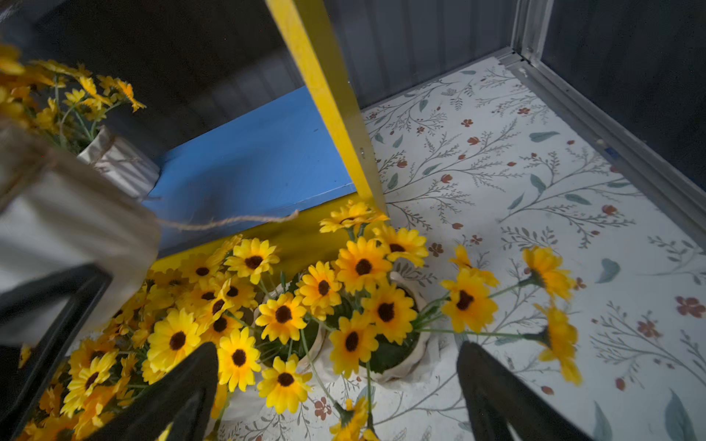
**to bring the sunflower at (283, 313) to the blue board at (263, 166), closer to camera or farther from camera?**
Farther

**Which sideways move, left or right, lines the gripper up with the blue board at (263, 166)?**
Left

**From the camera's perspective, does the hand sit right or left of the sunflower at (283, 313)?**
Right

